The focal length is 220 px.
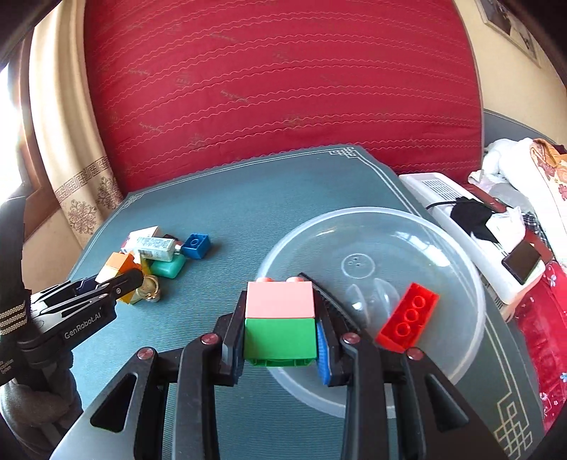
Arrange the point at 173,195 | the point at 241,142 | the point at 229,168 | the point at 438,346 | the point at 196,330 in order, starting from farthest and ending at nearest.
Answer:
the point at 241,142
the point at 229,168
the point at 173,195
the point at 196,330
the point at 438,346

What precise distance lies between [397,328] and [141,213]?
57.2 cm

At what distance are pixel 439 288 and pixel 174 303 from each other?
1.004 feet

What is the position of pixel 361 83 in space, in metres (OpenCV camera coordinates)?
(0.267, -0.514, 0.530)

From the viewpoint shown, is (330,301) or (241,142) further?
(241,142)

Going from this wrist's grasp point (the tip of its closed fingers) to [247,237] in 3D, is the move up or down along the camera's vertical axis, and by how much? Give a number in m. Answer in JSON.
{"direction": "up", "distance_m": 0.043}

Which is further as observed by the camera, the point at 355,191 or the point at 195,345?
the point at 355,191

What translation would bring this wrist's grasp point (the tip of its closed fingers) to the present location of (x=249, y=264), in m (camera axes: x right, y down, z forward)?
(-0.039, -0.008, 0.143)

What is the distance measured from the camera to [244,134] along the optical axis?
0.619 meters

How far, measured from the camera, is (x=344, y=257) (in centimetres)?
24.3

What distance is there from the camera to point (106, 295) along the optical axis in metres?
0.111

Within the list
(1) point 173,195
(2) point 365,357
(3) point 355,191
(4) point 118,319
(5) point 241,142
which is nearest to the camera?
(2) point 365,357

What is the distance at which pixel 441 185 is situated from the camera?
536 millimetres

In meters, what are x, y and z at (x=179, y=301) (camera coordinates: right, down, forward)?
(-0.124, 0.073, 0.243)

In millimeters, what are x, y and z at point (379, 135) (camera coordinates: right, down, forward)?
(340, -365, 624)

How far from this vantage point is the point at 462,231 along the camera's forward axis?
0.364 m

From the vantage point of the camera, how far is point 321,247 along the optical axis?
0.249 metres

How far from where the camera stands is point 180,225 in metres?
0.382

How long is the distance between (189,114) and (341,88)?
492 mm

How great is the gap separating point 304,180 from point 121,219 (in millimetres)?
486

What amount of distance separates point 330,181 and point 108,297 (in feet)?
1.302

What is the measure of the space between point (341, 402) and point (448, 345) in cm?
11.3

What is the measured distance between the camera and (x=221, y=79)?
1.688ft

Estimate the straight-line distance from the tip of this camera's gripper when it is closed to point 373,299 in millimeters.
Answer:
113

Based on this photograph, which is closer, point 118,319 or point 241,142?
point 118,319

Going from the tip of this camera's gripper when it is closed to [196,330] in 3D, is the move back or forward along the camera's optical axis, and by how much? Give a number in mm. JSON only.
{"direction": "forward", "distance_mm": 80}

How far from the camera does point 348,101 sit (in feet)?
1.859
